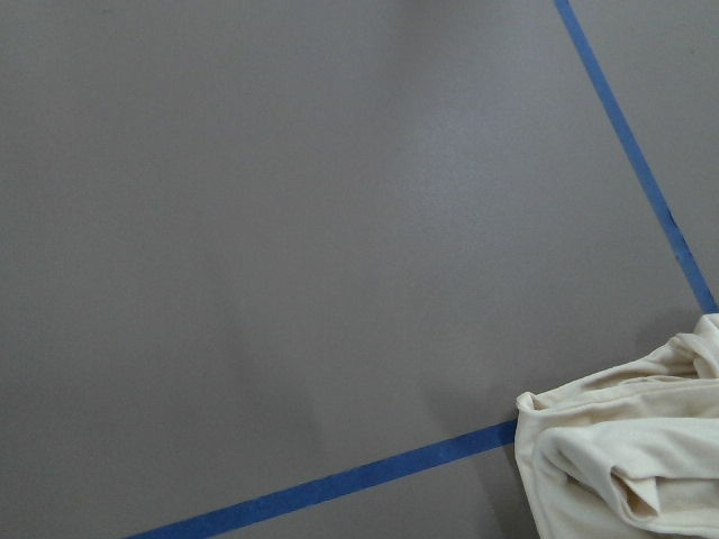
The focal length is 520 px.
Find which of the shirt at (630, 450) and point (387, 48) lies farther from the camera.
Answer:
Point (387, 48).
